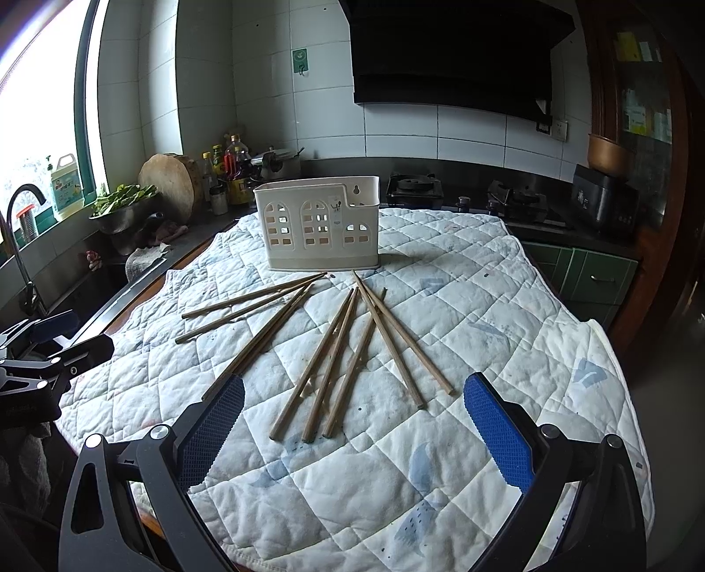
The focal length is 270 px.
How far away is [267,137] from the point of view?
3.717ft

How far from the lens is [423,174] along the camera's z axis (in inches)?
43.57

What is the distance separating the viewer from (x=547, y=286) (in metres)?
0.380

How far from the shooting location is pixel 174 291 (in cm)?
43.4

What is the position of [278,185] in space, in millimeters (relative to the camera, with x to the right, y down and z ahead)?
(-125, -198, 427)

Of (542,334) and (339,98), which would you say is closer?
(542,334)

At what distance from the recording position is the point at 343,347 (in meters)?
0.299

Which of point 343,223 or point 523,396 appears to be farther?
point 343,223

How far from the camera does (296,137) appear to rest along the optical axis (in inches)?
44.03

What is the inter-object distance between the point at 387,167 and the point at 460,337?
3.436 feet

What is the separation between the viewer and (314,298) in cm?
38.2

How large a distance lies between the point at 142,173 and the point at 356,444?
114.9 centimetres

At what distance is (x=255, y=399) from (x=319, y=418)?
6.8 centimetres

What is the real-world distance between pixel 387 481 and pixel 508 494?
10.1 cm

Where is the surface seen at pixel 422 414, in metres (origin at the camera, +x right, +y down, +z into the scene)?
(0.064, 0.103, 0.223)

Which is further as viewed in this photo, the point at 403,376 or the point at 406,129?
the point at 406,129

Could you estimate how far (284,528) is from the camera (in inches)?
5.54

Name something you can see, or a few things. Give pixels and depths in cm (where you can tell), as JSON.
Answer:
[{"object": "gas stove", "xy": [467, 194]}, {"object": "holder", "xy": [320, 222], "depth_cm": 39.9}, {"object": "faucet", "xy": [28, 292]}]
